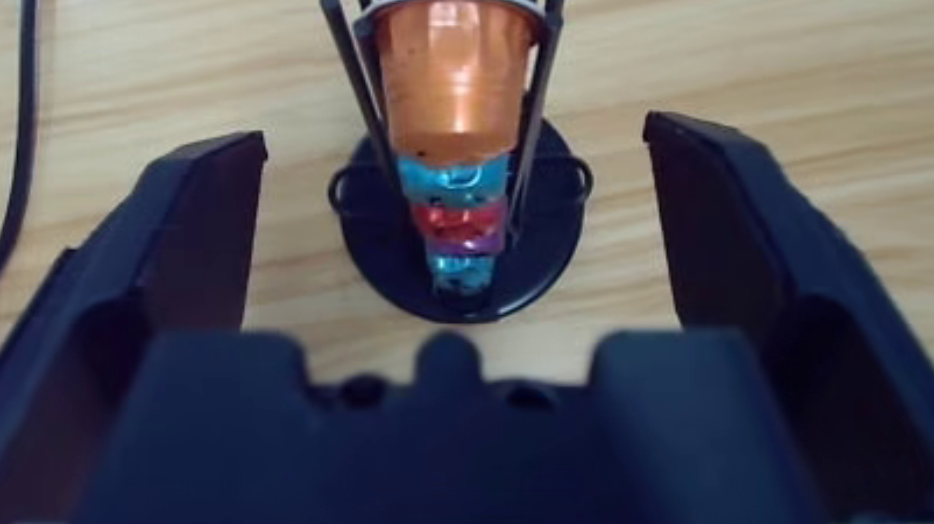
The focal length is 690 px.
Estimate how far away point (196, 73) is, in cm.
34.4
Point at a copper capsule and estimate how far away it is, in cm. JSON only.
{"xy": [455, 45], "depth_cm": 11.8}
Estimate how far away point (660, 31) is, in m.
0.35
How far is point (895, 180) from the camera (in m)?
0.32
